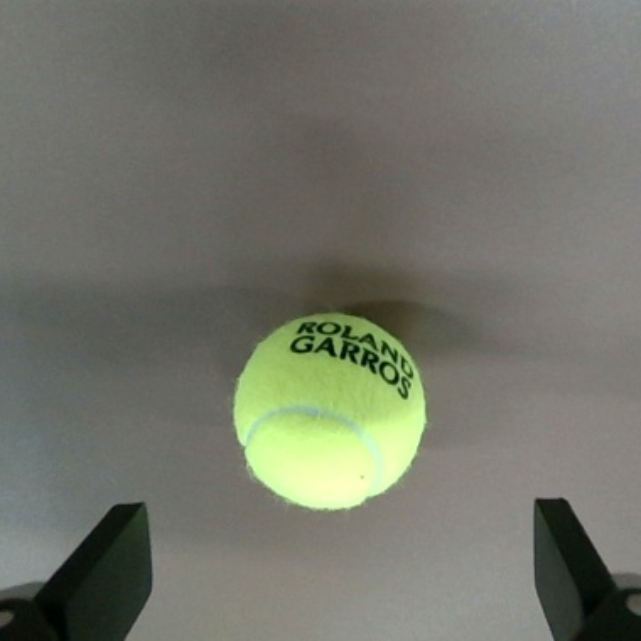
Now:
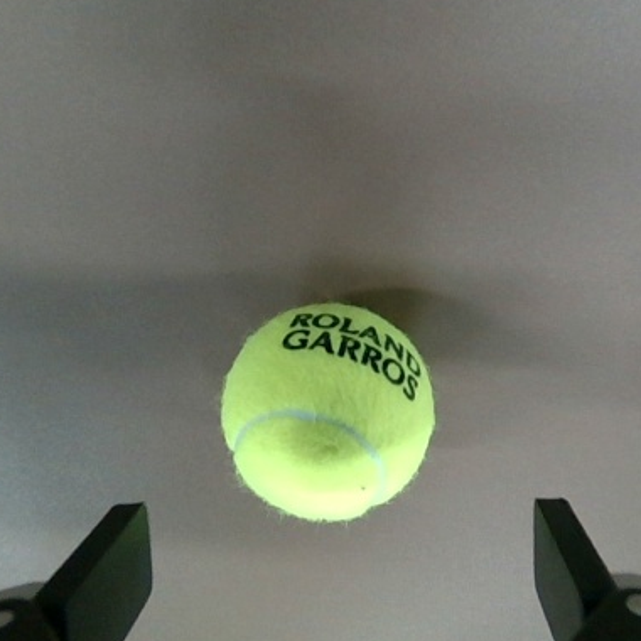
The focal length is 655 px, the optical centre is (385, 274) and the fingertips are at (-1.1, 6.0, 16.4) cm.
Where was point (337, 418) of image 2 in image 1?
[339, 413]
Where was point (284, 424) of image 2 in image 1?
[291, 418]
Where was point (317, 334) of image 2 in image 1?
[321, 340]
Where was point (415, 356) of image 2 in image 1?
[409, 361]
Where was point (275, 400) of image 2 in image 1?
[284, 397]
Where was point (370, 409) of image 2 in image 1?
[368, 405]
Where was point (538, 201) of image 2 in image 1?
[525, 220]
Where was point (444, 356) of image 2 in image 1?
[435, 361]
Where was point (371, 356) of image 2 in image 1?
[369, 359]
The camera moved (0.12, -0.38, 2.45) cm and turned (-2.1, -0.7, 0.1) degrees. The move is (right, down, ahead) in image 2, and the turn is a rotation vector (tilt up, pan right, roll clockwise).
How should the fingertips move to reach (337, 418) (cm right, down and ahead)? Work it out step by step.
Match in image 1: (339, 413)
Lens distortion: small
Without the rotation = (339, 413) rotated by (2.1, 0.7, -0.1) degrees = (348, 388)
Parallax in y = 388 - 418 = -30 px
Pixels from centre = 388 - 274 = 114 px
Depth = (focal length · move down - pixels from centre · move ahead) / parallax = (655 · (-0.38) - 114 · 2.45) / (-30) = (-248.9 - 279.3) / (-30) = -528.2 / (-30) = 17.6 cm
Right of the camera = (x - centre x) · depth / focal length = (337 - 385) · 17.6 / 655 = -1.3 cm
Down from the camera = (y - centre y) · depth / focal length = (418 - 274) · 17.6 / 655 = 3.9 cm
From the fingertips = (right, down, depth) - fingertips = (-1.3, 3.9, 17.6) - (-1.1, 6.0, 16.4) = (-0.2, -2.1, 1.2) cm
Between the fingers? no
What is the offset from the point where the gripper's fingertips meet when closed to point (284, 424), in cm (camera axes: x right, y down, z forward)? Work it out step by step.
Match in image 1: (291, 418)
Lens distortion: small
Without the rotation = (291, 418) rotated by (2.1, 0.7, -0.1) degrees = (300, 393)
Parallax in y = 393 - 424 = -31 px
Pixels from centre = 393 - 274 = 119 px
Depth = (focal length · move down - pixels from centre · move ahead) / parallax = (655 · (-0.38) - 119 · 2.45) / (-31) = (-248.9 - 291.55) / (-31) = -540.45 / (-31) = 17.4 cm
Right of the camera = (x - centre x) · depth / focal length = (284 - 385) · 17.4 / 655 = -2.7 cm
Down from the camera = (y - centre y) · depth / focal length = (424 - 274) · 17.4 / 655 = 4.0 cm
From the fingertips = (right, down, depth) - fingertips = (-2.7, 4.0, 17.4) - (-1.1, 6.0, 16.4) = (-1.6, -2.0, 1.0) cm
Between the fingers? no
